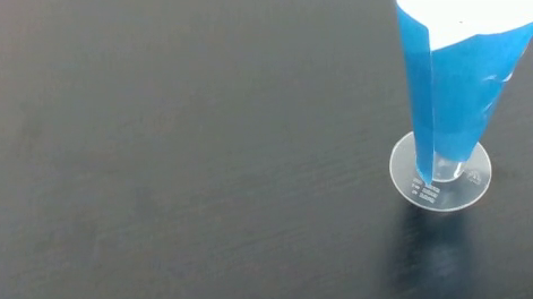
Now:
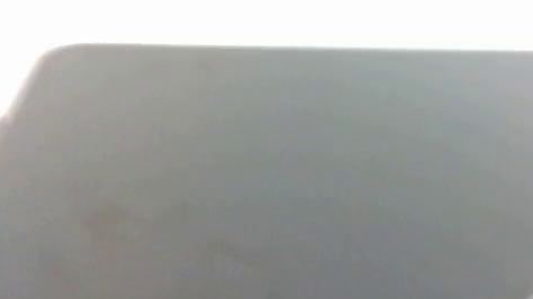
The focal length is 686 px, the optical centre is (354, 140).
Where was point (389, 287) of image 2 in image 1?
[289, 179]
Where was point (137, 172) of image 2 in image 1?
[10, 102]
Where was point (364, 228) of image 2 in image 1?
[257, 117]
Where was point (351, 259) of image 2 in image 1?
[248, 157]
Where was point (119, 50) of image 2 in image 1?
out of view
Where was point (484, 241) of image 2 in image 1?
[375, 105]
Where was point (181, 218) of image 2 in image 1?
[69, 148]
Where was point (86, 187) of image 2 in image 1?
out of view
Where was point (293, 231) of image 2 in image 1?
[186, 137]
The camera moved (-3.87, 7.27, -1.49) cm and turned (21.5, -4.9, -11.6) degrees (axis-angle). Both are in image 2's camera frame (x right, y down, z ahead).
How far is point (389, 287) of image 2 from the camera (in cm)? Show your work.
Same point in image 1: (289, 179)
Lens distortion: small
Without the rotation = (289, 179) rotated by (-21.5, 4.9, 11.6) degrees = (310, 444)
Parallax in y = 444 - 287 = 157 px
Pixels from centre = 444 - 140 = 304 px
Depth = (focal length * move down - pixels from centre * move ahead) / parallax = (686 * 7.27 - 304 * (-1.49)) / 157 = (4987.22 - (-452.96)) / 157 = 5440.18 / 157 = 34.7 cm
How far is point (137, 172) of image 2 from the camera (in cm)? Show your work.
Same point in image 1: (10, 102)
Lens distortion: small
Without the rotation = (10, 102) rotated by (-21.5, 4.9, 11.6) degrees = (59, 297)
Parallax in y = 297 - 172 = 125 px
Pixels from centre = 297 - 140 = 157 px
Depth = (focal length * move down - pixels from centre * move ahead) / parallax = (686 * 7.27 - 157 * (-1.49)) / 125 = (4987.22 - (-233.93)) / 125 = 5221.15 / 125 = 41.8 cm
